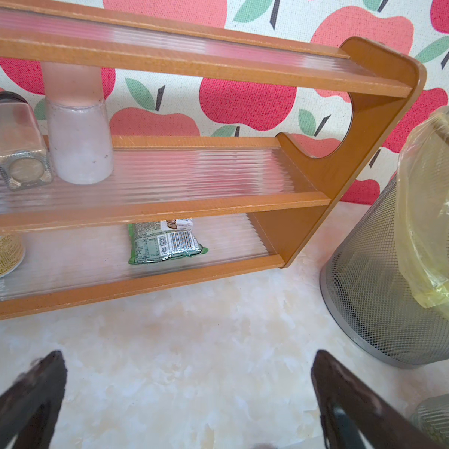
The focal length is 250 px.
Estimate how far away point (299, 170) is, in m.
0.371
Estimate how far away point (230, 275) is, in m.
0.394
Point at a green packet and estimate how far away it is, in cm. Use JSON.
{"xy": [163, 240], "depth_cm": 38.5}
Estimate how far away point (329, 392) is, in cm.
8.4
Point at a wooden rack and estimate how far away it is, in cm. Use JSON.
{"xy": [283, 189], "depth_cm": 33.6}
